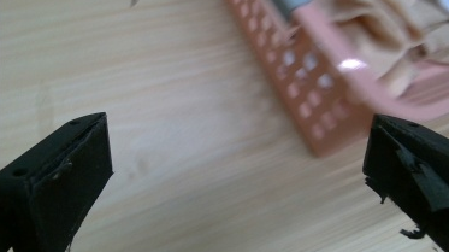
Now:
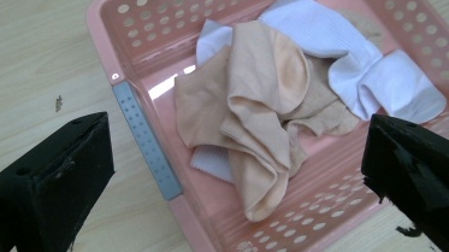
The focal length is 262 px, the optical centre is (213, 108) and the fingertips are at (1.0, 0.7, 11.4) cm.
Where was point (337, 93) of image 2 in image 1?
out of view
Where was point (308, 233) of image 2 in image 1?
out of view
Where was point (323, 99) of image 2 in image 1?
[433, 15]
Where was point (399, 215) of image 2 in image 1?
out of view
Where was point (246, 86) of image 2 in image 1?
out of view
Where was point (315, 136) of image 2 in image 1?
[425, 58]
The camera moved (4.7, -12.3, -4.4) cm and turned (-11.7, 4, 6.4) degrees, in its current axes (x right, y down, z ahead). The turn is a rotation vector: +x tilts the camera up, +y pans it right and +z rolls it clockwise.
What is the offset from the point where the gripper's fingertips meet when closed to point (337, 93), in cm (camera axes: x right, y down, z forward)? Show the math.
Same point in image 1: out of view, so can't triangulate
Estimated depth ≈ 23.9 cm
Right of the camera = (x - centre x) × depth / focal length = (337 - 213) × 23.9 / 262 = 11.3 cm
Down from the camera = (y - centre y) × depth / focal length = (93 - 108) × 23.9 / 262 = -1.4 cm
From the fingertips = (right, down, depth) - fingertips = (11.3, -1.4, 23.9) - (1.0, 0.7, 11.4) = (10.3, -2.1, 12.5) cm
Between the fingers? no
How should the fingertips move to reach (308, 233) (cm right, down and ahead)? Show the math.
Same point in image 1: out of view, so can't triangulate
Estimated depth ≈ 16.3 cm
Right of the camera = (x - centre x) × depth / focal length = (308 - 213) × 16.3 / 262 = 5.9 cm
Down from the camera = (y - centre y) × depth / focal length = (233 - 108) × 16.3 / 262 = 7.8 cm
From the fingertips = (right, down, depth) - fingertips = (5.9, 7.8, 16.3) - (1.0, 0.7, 11.4) = (4.9, 7.1, 4.9) cm
Between the fingers? no
